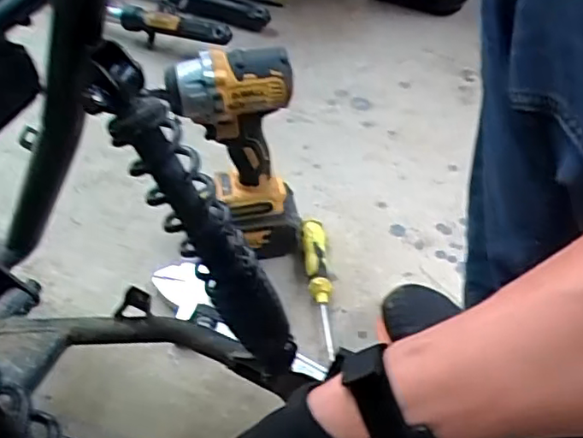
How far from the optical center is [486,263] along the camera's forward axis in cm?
47.2

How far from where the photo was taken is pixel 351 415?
30.7cm

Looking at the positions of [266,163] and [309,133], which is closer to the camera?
[266,163]

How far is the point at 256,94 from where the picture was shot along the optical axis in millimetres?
605

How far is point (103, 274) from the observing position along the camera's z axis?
29.66 inches

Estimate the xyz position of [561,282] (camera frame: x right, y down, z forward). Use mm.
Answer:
(121, 29, 280)

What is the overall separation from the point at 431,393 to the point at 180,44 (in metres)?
0.928

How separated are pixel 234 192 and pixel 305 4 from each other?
73.8cm

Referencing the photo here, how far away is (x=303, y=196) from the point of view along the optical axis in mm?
851

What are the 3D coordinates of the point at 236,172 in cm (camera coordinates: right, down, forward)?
(-6.5, -5.5, 72.7)

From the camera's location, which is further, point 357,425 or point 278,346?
point 278,346

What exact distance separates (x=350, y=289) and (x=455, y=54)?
1.881 ft

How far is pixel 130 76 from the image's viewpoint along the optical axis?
0.383 m

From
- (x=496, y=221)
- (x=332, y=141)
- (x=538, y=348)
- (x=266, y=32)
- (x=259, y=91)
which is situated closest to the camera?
(x=538, y=348)

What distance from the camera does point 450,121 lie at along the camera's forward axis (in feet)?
3.258

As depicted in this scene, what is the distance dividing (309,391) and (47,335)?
308mm

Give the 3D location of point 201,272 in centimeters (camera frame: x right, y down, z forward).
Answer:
(-6.8, 4.0, 47.0)

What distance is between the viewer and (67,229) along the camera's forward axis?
0.802 m

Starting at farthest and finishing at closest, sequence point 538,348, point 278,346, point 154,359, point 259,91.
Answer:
point 154,359 > point 259,91 > point 278,346 > point 538,348

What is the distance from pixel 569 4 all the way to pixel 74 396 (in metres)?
0.563

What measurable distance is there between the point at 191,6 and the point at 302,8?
24.2cm

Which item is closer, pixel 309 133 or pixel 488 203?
pixel 488 203

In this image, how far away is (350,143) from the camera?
935 millimetres
